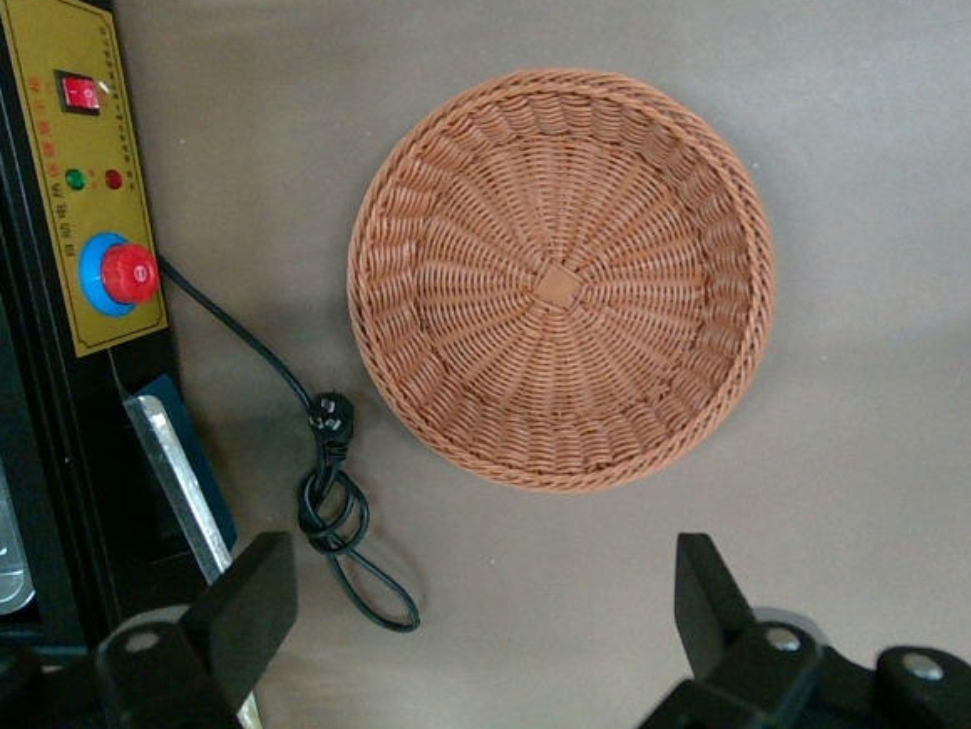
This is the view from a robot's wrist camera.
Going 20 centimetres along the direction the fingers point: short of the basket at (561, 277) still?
Yep
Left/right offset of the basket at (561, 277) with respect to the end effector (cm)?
It's 3.1 centimetres to the right.
